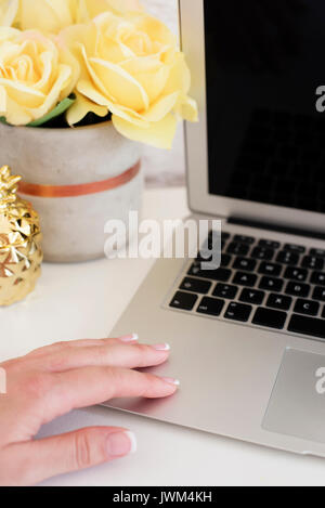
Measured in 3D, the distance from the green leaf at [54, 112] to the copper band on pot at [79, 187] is 58 mm.
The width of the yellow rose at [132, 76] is 91 mm.
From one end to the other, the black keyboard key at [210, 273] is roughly 28 mm.
